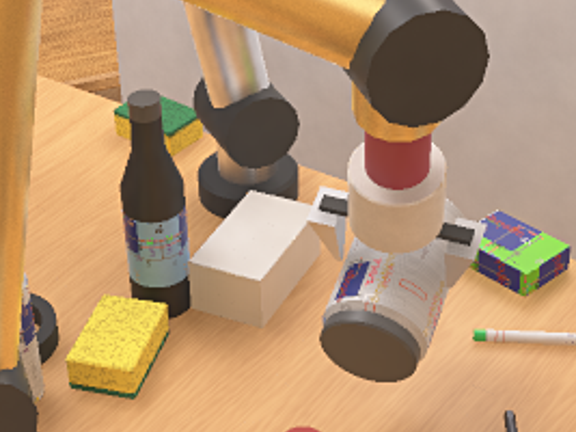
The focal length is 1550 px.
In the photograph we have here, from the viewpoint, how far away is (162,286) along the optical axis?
57.90 inches

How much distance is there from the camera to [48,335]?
144.0 centimetres

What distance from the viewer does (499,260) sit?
59.61 inches

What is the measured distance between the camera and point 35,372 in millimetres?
1376

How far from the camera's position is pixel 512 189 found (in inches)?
79.46

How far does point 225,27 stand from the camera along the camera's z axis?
150.6cm

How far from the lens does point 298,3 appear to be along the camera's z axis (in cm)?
104.3

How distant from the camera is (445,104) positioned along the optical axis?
1083 millimetres

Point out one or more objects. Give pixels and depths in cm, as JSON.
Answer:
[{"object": "bottle", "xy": [154, 210], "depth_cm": 142.1}, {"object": "box", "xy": [518, 255], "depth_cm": 151.8}]
